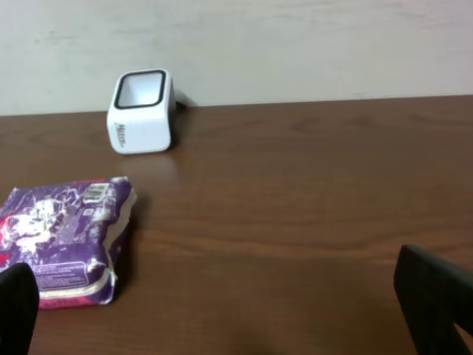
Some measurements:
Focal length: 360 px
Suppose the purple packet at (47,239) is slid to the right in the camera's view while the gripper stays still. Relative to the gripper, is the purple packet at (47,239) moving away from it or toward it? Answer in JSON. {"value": "toward it"}
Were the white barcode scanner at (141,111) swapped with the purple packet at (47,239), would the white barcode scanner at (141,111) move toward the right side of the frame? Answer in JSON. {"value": "no"}
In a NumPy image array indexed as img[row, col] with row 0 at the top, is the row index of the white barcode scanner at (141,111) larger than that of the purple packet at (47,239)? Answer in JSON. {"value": "no"}
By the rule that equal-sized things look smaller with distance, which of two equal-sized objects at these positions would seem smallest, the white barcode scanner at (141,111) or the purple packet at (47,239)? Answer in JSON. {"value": "the white barcode scanner"}
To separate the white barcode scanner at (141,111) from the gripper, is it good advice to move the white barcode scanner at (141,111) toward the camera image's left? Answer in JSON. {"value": "yes"}
